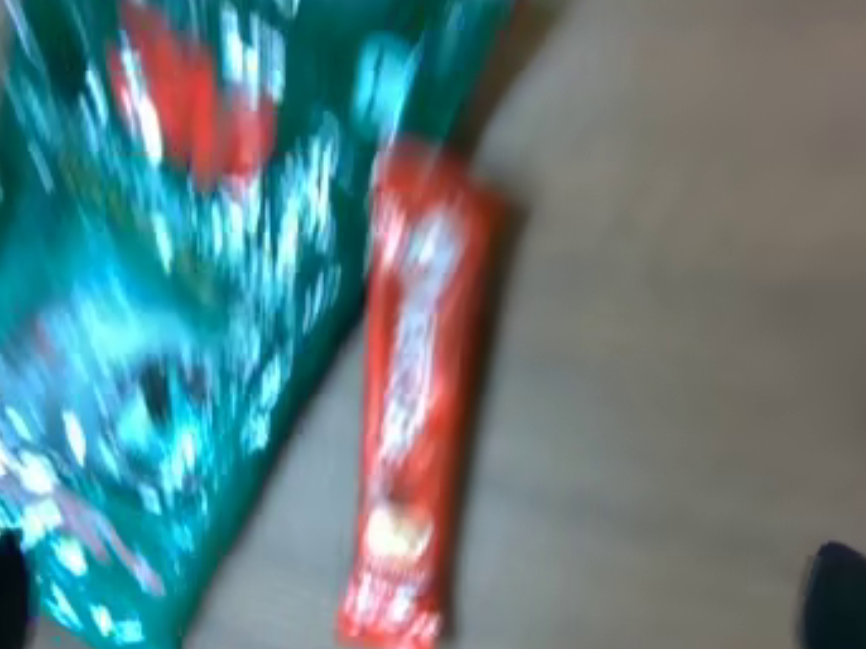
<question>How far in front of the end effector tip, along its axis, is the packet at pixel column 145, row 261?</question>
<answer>about 0.153m</answer>
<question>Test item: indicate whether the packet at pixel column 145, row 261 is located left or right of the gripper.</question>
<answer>left</answer>
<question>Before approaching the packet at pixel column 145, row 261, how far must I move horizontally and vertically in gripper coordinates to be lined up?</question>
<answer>left 0.082m, down 0.025m</answer>
